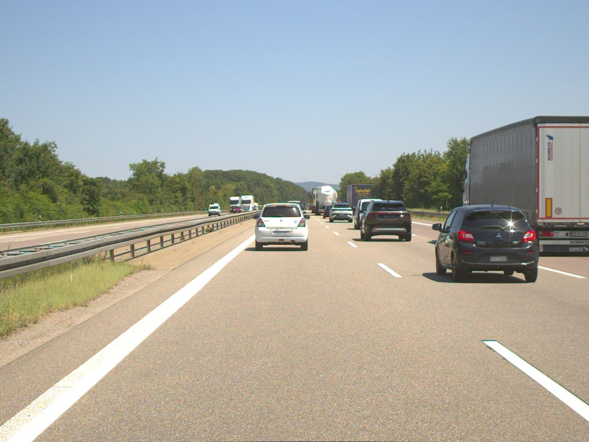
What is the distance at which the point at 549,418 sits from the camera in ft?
29.5

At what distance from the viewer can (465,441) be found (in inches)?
317

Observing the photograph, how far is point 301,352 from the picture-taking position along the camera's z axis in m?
12.9

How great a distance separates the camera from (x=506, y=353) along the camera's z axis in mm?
12817

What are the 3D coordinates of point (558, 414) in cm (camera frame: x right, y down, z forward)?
(192, 140, 915)

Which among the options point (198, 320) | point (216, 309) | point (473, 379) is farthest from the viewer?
point (216, 309)

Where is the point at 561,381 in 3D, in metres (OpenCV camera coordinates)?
(2.32, 1.39, 10.95)

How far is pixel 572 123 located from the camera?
115 feet

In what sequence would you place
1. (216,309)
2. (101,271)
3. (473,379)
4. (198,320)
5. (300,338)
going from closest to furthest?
(473,379), (300,338), (198,320), (216,309), (101,271)

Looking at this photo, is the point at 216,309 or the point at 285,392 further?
the point at 216,309

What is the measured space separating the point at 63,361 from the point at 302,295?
29.0 feet

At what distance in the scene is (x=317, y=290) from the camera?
870 inches

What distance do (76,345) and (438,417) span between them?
5475mm

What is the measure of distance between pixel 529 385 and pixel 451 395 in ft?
3.05

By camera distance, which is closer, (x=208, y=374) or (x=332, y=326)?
(x=208, y=374)

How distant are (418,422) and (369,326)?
6751 mm

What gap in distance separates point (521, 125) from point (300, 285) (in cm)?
1902

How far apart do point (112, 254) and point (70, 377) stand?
1818 centimetres

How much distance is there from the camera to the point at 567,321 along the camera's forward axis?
16517 mm

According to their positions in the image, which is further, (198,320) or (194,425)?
(198,320)

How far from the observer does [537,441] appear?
8.07m

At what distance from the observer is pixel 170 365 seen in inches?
464

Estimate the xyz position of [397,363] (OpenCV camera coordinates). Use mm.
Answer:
(985, 1352, 12044)
